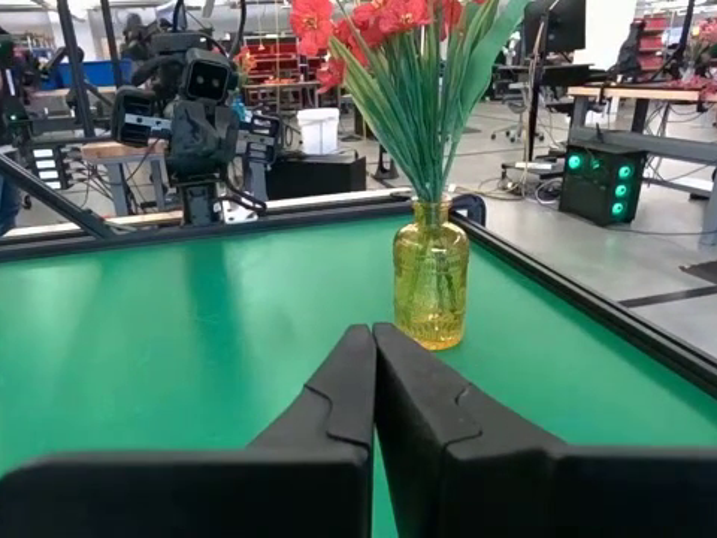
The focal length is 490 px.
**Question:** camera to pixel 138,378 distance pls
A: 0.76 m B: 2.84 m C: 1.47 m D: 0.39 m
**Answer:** D

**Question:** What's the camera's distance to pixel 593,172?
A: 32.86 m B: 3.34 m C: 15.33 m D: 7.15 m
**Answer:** B

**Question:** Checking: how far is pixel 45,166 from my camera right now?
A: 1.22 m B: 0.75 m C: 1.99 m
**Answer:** C

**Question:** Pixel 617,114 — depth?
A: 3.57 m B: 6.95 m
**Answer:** A

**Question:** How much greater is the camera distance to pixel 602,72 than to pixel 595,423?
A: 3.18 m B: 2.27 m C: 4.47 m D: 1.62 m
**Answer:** A

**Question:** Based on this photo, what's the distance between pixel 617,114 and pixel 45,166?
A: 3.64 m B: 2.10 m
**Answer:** A

